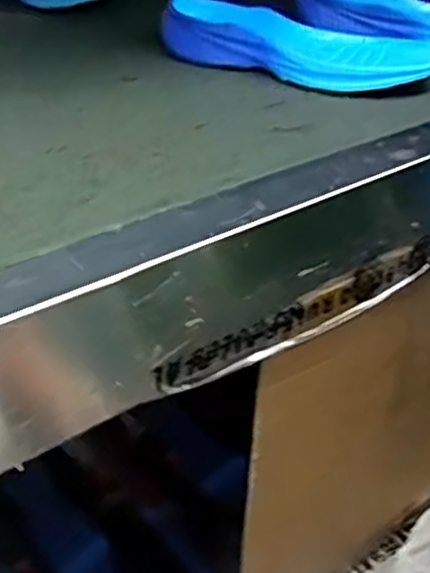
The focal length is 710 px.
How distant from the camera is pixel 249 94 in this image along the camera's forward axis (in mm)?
578

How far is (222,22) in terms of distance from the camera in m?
0.614

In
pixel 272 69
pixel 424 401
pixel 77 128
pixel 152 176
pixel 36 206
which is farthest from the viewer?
pixel 424 401

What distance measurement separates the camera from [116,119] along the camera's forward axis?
52.3 centimetres

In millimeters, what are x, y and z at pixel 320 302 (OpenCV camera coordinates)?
(69, 10, 472)

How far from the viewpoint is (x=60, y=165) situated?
1.534 feet

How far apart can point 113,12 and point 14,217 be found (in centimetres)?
43.6

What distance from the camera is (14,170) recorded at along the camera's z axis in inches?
17.96

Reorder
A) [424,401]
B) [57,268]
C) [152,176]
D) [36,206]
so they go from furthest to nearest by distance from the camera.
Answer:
[424,401], [152,176], [36,206], [57,268]

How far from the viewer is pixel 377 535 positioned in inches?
27.17

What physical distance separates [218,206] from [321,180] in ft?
0.228

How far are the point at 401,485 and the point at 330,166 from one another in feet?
1.263

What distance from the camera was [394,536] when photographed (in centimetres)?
68.4

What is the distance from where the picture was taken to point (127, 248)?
0.370m

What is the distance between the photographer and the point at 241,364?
17.74 inches

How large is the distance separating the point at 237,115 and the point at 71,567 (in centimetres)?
47.9

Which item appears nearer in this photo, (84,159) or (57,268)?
(57,268)

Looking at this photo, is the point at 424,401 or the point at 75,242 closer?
the point at 75,242

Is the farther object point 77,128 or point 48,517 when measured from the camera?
point 48,517

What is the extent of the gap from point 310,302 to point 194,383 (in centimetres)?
9.6

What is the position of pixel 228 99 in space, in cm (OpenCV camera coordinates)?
(1.0, -14.9, 56.8)

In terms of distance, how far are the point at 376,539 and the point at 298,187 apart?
0.403m

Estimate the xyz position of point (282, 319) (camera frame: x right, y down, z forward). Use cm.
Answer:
(4.2, 2.1, 45.7)
